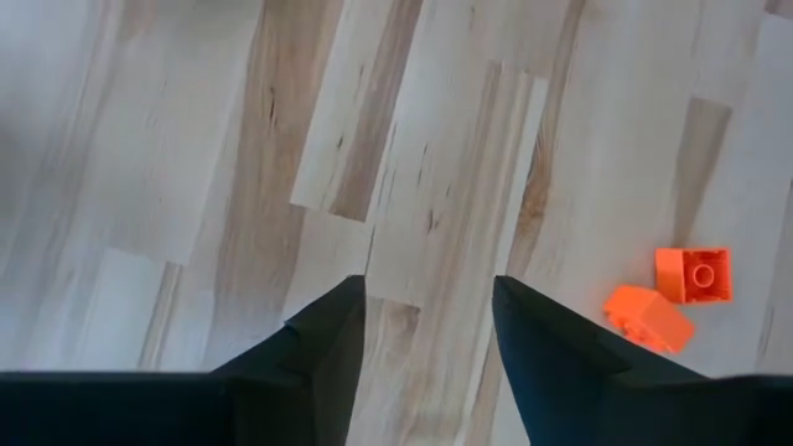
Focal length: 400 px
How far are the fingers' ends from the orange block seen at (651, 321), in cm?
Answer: roughly 16.8 cm
